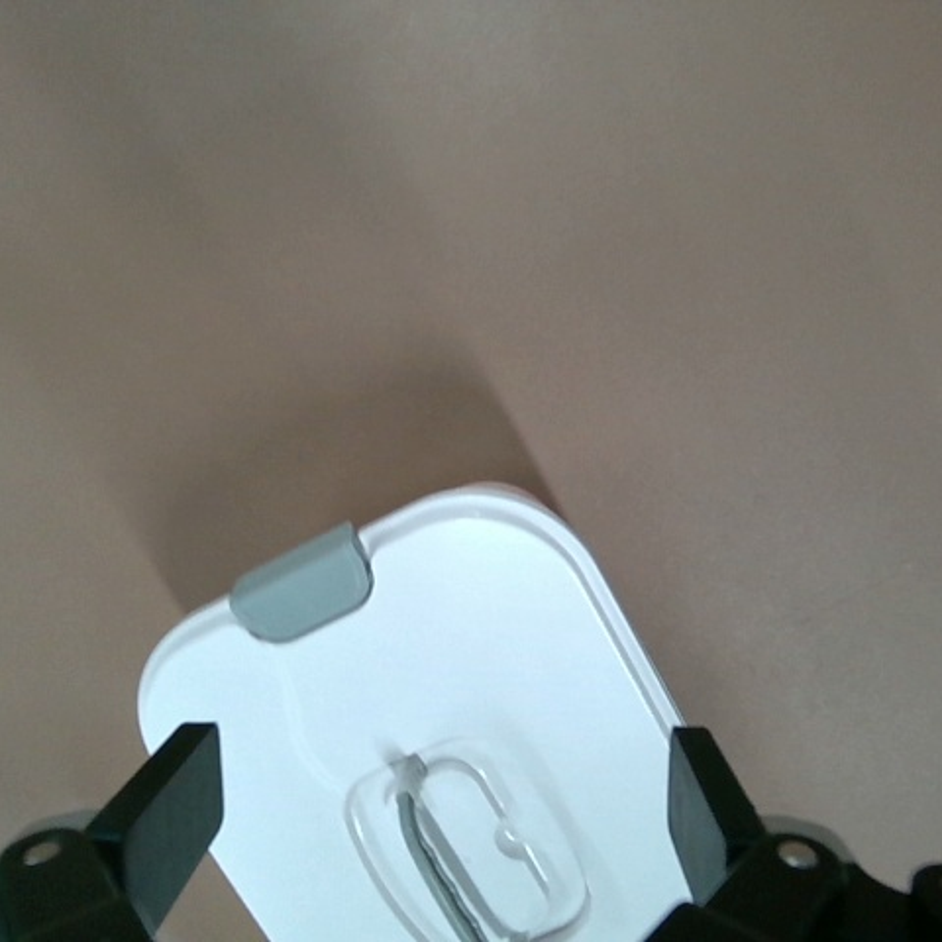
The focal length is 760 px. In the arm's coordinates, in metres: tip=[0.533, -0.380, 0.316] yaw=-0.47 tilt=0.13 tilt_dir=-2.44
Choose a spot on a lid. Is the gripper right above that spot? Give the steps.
Lid: pixel (432, 691)
Going straight down, the gripper lands at: (487, 548)
Error right in the image ~ -0.026 m
Error up in the image ~ -0.068 m
Image right, in the arm's axes = (cos(yaw), sin(yaw)) = (cos(-0.47), sin(-0.47)) = (0.892, -0.453)
Image up, in the arm's axes = (-sin(yaw), cos(yaw)) = (0.453, 0.892)
Move = error right * image right + error up * image up = -0.026 * (0.892, -0.453) + (-0.068) * (0.453, 0.892) = (-0.054, -0.049) m
Target = tip + move = (0.533, -0.380) + (-0.054, -0.049) = (0.479, -0.429) m
Distance to move = sqrt((-0.054)**2 + (-0.049)**2) = 0.073 m
Lined up (within 0.02 m)? 0.073 >= 0.02, so no
